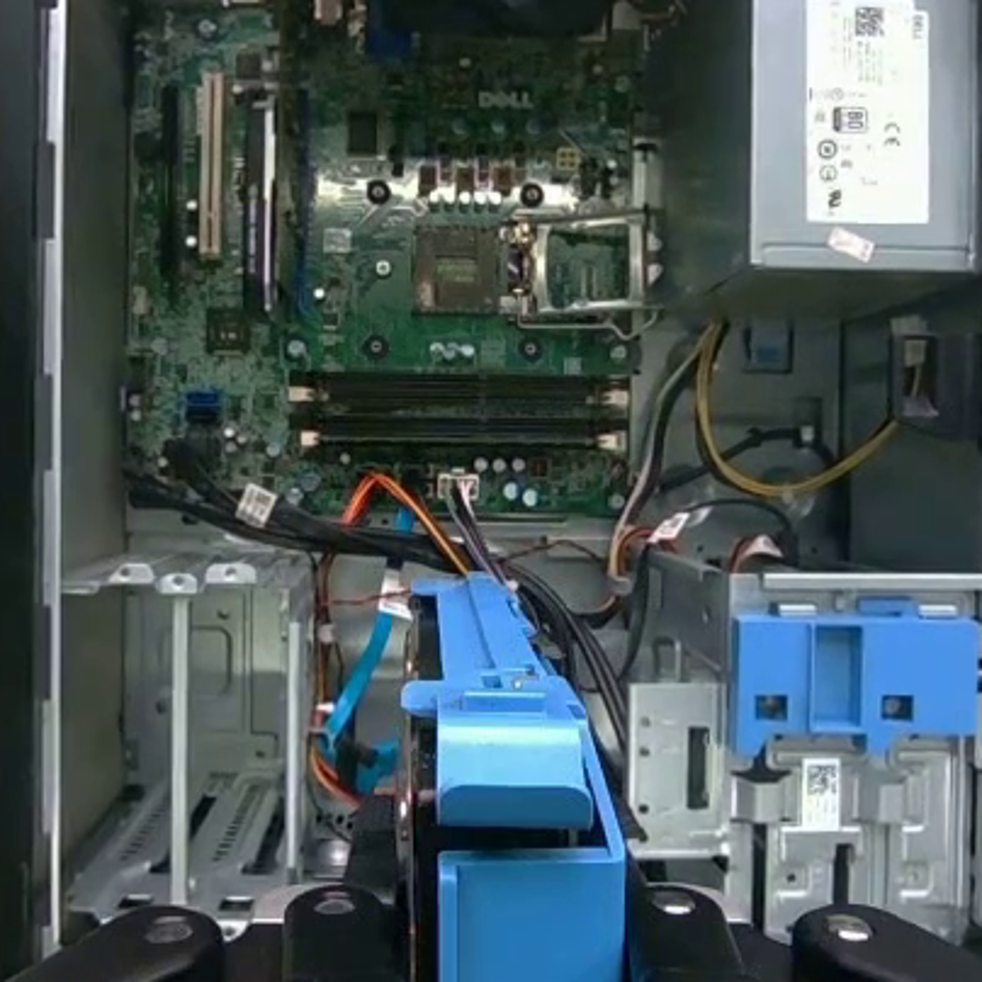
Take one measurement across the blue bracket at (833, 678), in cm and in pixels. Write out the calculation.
Actual size: about 8.2 cm
Opposite edges: (735, 682), (978, 673)
Apparent size = sqrt((978 - 735)^2 + (682 - 673)^2) = 243 px
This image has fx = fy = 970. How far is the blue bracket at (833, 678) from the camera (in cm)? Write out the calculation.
Depth = focal length * actual size / apparent size = 970 * 8.2 / 243 = 32.7 cm
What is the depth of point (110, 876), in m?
0.358
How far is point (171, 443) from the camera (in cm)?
43.8
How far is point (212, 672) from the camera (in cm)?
48.2
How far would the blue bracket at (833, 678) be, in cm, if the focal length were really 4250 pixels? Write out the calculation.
Depth = focal length * actual size / apparent size = 4250 * 8.2 / 243 = 143.4 cm
